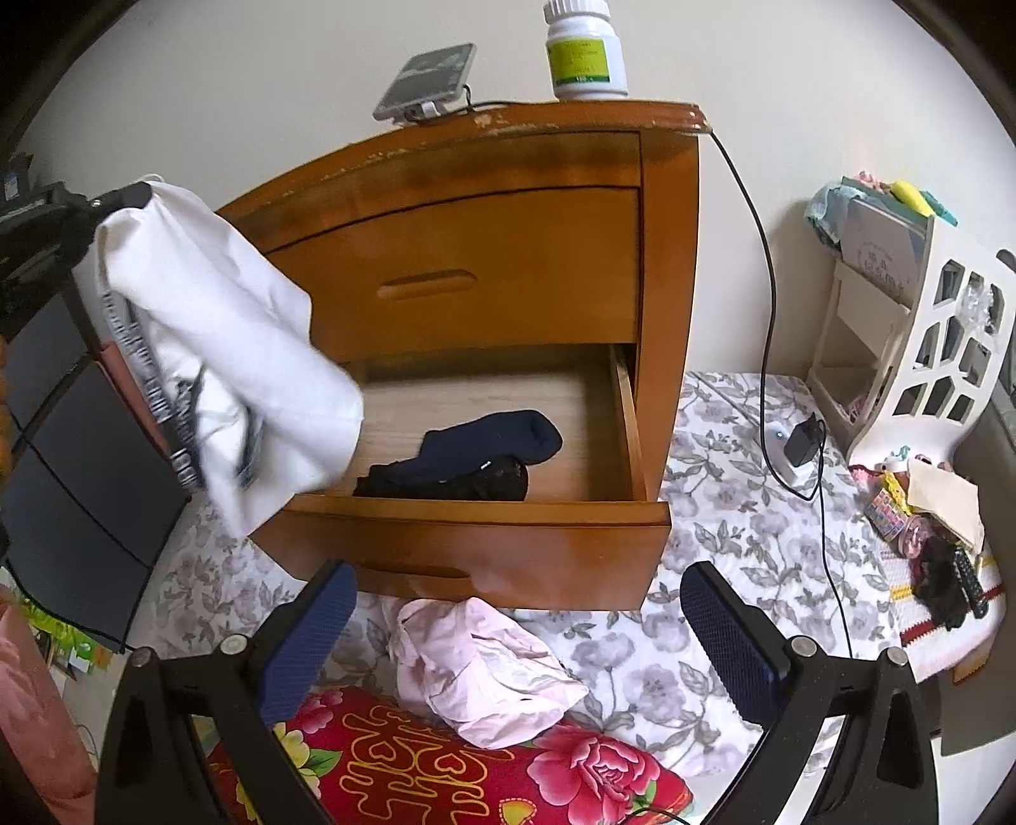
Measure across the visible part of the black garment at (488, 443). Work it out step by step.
True span ≈ 14.9 cm
Endpoints: (413, 458), (557, 430)
Span in pixels = √((557 - 413)² + (458 - 430)²) = 147 px
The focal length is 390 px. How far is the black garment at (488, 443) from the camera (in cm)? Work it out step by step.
Depth = focal length · true span / span in pixels = 390 · 14.9 / 147 = 39.5 cm
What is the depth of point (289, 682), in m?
0.067
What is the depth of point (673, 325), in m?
0.318
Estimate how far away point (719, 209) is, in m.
0.515
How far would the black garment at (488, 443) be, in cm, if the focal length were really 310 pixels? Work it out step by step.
Depth = focal length · true span / span in pixels = 310 · 14.9 / 147 = 31.4 cm
